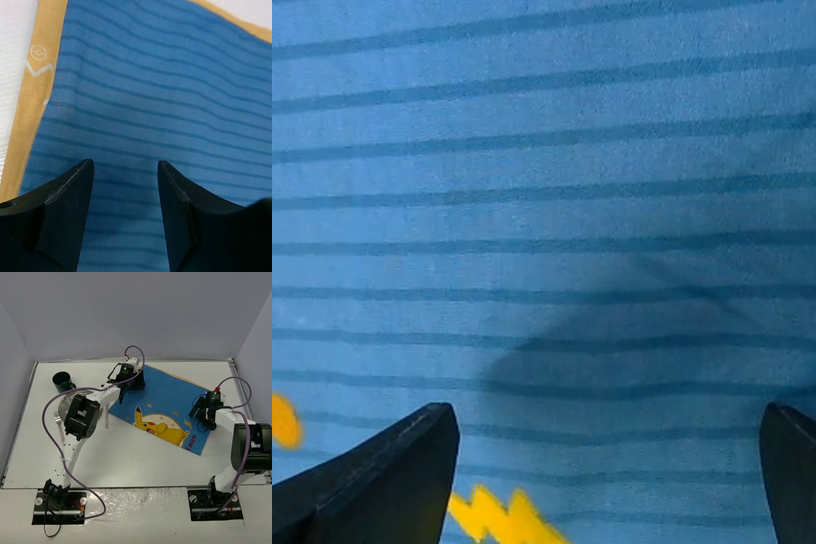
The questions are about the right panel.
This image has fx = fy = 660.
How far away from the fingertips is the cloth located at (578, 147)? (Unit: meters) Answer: 0.060 meters
